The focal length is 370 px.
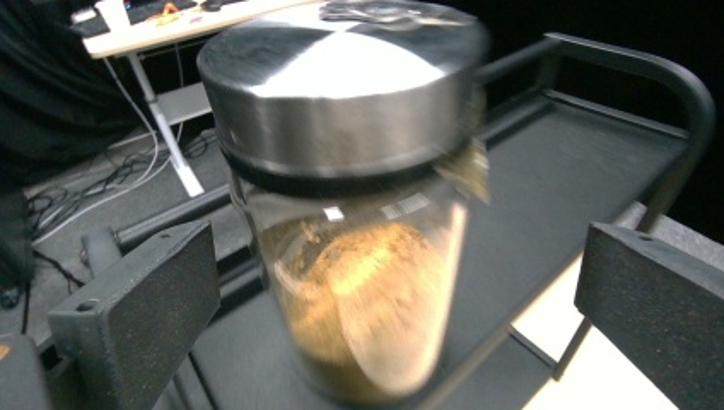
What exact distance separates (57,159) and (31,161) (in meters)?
0.091

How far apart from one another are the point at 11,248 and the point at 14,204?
0.351 meters

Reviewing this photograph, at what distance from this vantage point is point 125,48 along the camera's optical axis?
114.7 cm

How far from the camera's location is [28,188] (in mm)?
1740

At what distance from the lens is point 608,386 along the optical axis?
1.297ft

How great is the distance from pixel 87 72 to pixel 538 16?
1795 millimetres

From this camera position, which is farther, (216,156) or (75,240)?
(216,156)

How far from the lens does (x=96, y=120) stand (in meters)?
1.729

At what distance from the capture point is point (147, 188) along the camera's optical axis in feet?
5.704

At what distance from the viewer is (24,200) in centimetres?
166.7

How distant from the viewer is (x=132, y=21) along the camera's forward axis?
4.215ft

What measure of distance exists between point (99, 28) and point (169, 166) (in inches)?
28.68

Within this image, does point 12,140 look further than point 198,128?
No

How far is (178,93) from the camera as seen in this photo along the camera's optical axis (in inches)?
65.70

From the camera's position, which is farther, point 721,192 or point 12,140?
point 12,140

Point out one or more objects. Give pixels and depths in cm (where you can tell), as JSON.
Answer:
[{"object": "matt black metal rack", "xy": [598, 128], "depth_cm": 25.8}, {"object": "clear glass jar", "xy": [367, 289]}]

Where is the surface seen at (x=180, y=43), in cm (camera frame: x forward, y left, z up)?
(160.3, 79.3, 70.4)

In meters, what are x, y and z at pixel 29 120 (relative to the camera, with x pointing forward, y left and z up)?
(1.596, 1.443, 0.369)
